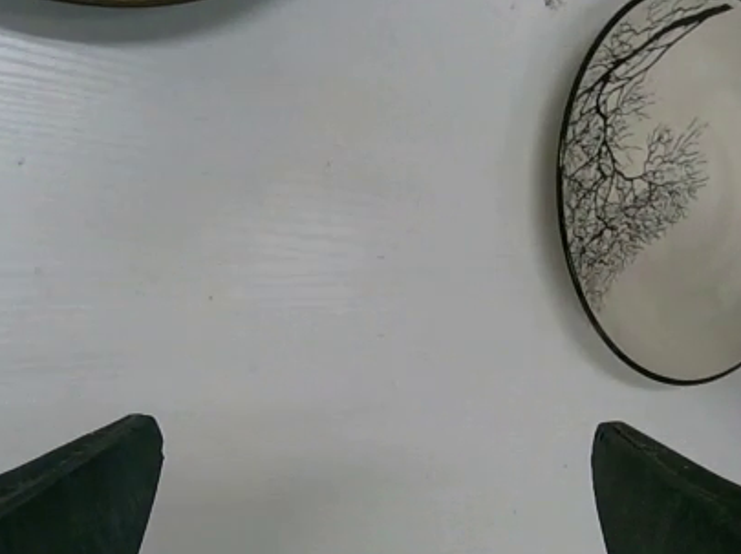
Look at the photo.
- the cream leaf-motif plate at (688, 174) left-right offset: right by 16.6 centimetres
- the cream leaf-motif plate at (688, 174) depth: 39.7 centimetres
